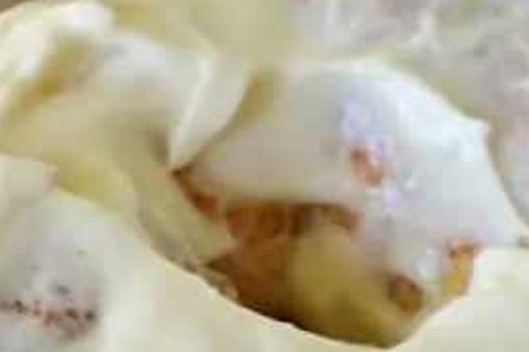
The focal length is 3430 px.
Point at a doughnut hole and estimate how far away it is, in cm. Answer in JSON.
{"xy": [322, 266], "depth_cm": 28.1}
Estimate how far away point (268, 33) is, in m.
0.281
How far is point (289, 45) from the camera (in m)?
0.281
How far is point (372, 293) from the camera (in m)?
0.279
